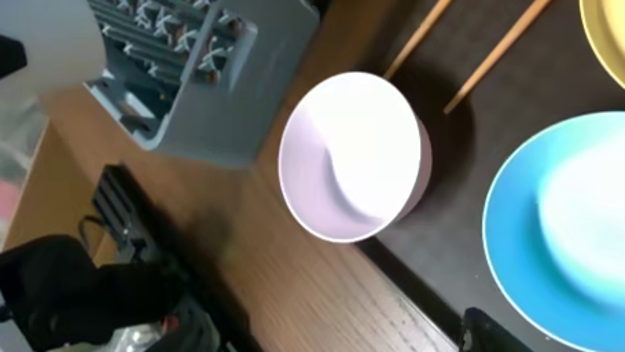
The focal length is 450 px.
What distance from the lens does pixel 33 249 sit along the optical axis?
1.242 ft

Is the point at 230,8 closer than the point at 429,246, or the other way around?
the point at 429,246

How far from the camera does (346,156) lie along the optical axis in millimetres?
363

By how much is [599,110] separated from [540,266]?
98 mm

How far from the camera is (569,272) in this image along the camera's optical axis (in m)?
0.256

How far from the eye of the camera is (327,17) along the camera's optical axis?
15.58 inches

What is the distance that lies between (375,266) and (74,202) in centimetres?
51.7

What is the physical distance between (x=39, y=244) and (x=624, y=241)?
0.430 m

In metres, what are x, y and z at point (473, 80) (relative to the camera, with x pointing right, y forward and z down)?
(0.111, 0.304, -0.066)

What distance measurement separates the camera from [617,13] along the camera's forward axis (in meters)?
0.253

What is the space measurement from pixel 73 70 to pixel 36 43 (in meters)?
0.027

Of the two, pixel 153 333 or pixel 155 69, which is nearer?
pixel 153 333

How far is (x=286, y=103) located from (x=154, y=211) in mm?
227

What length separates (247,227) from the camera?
1.428ft

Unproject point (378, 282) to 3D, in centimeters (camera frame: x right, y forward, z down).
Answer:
(5.1, 34.0, 8.2)

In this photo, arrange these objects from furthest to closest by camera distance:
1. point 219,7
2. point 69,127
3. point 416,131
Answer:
1. point 69,127
2. point 219,7
3. point 416,131

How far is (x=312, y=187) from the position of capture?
0.358m

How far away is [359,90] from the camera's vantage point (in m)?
0.322

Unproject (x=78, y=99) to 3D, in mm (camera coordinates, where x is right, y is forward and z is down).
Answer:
(-350, 681, -114)

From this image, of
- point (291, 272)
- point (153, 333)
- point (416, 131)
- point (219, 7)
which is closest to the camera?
point (416, 131)

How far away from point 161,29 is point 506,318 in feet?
1.536

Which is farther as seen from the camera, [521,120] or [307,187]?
[307,187]

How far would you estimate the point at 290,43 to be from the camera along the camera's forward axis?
39.3 cm
